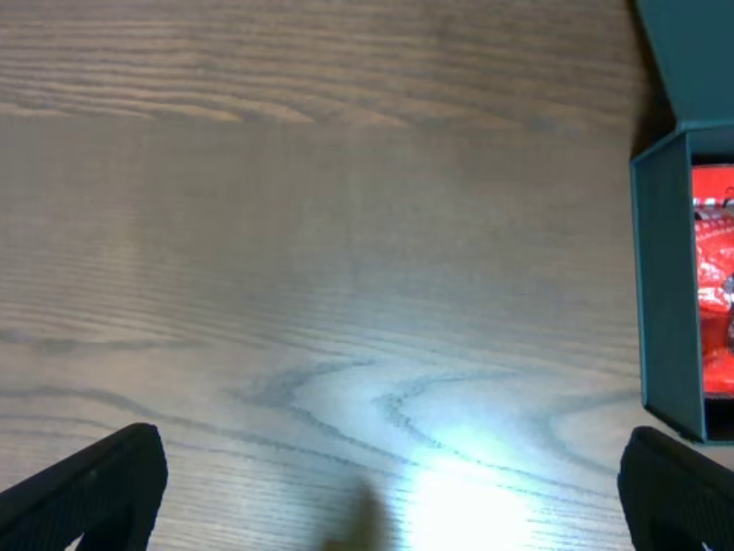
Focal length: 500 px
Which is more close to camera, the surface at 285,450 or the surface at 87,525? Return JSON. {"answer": "surface at 87,525"}
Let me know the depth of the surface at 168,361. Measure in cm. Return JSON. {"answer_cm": 41.4}
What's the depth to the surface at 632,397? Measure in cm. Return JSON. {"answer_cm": 35.3}
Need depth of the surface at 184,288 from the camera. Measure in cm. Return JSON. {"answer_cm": 41.1}
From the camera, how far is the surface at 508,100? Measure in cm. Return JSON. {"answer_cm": 36.6}
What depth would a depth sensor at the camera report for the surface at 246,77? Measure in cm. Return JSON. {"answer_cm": 40.1}
